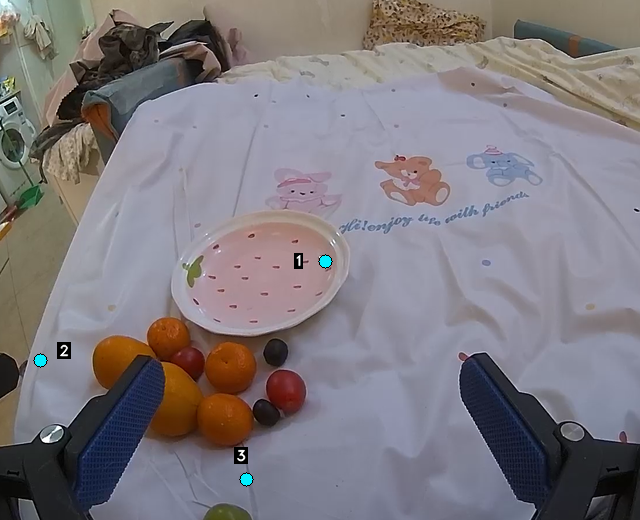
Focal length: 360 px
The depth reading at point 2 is 12 in.
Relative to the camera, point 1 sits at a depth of 16 in.
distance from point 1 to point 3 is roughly 10 in
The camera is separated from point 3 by 9 in.
